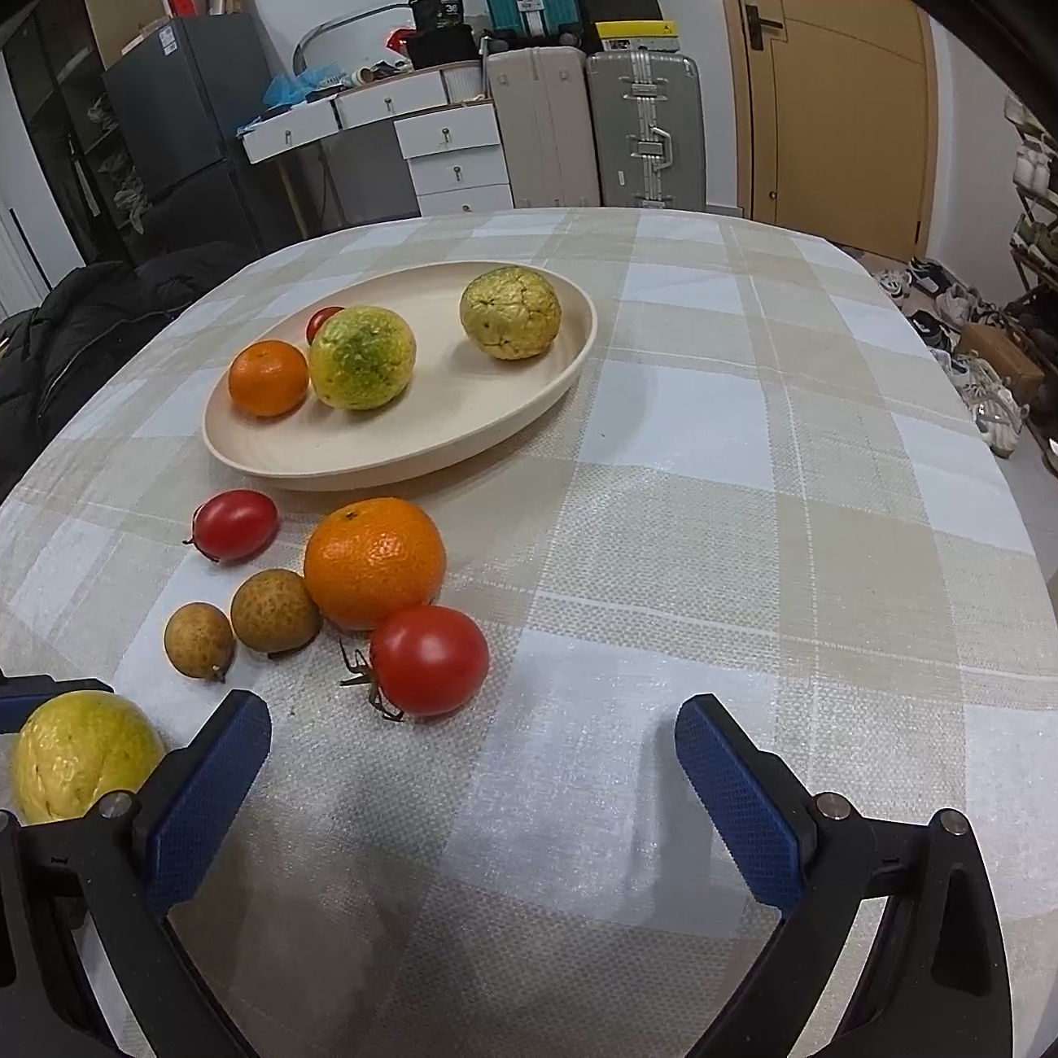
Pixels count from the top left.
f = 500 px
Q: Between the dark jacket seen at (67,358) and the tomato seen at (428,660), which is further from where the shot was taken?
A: The dark jacket
